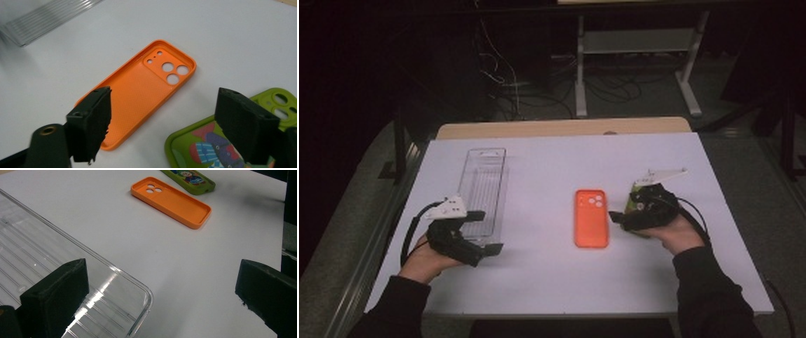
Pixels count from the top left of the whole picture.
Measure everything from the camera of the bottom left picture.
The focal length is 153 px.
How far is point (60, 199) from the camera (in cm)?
26.5
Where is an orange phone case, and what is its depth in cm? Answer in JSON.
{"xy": [172, 201], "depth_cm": 30.7}
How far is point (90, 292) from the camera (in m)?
0.175
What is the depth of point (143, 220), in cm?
26.2
